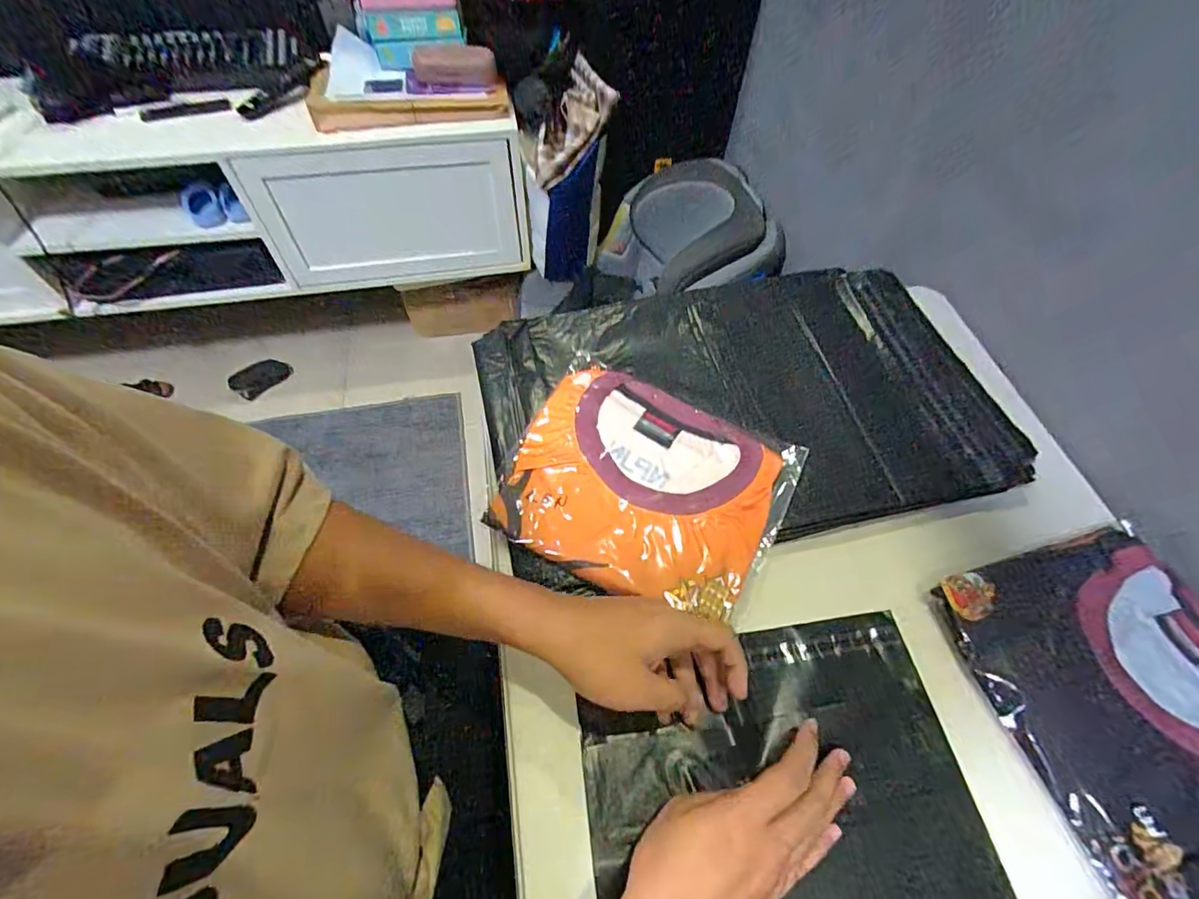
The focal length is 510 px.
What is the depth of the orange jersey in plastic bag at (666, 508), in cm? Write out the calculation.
Edges: (519, 440), (771, 545)
Actual size ≈ 25.0 cm
Apparent size = √((771 − 519)² + (545 − 440)²) = 273 px
Distance from the camera = focal length × actual size / apparent size = 510 × 25.0 / 273 = 46.7 cm
